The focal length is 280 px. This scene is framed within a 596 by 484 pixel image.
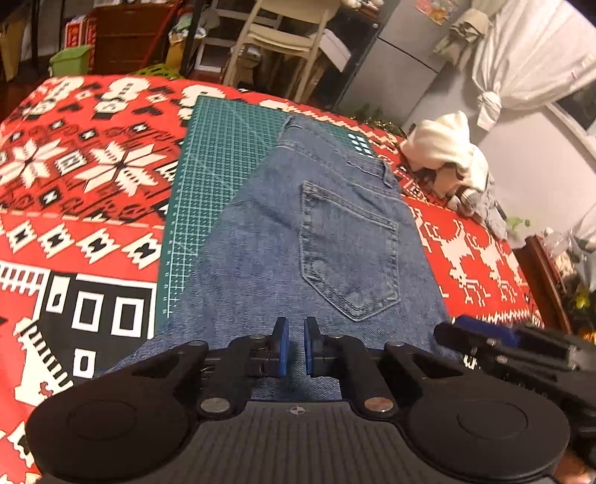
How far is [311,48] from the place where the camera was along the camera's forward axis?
966 millimetres

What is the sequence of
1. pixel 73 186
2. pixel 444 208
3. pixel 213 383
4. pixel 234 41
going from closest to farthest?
1. pixel 213 383
2. pixel 73 186
3. pixel 444 208
4. pixel 234 41

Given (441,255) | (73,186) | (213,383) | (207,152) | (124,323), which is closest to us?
(213,383)

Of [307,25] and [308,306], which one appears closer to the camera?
[308,306]

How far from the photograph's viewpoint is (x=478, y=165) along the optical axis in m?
0.411

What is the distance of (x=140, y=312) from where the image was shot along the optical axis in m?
0.176

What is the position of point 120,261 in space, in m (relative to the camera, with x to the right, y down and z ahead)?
(-0.142, 0.002, 0.188)

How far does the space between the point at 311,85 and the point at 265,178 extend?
1629mm

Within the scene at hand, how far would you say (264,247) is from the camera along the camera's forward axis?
21.3 centimetres

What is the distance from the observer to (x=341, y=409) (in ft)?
0.194

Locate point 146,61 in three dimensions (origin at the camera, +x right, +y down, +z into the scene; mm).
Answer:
(-867, -1128, 1100)

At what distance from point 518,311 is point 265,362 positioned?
1.582 feet

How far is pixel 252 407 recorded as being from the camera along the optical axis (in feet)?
0.196

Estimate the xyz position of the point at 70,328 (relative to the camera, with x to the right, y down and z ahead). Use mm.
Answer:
(-164, 50, 145)

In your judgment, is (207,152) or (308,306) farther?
(207,152)

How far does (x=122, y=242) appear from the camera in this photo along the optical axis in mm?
197

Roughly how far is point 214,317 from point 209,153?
0.661ft

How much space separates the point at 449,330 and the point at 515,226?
4.089ft

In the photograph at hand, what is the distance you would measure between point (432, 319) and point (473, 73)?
1643mm

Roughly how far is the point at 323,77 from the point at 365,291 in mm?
1779

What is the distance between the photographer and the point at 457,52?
3.476 ft

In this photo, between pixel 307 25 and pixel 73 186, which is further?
pixel 307 25

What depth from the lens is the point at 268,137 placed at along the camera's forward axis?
351mm
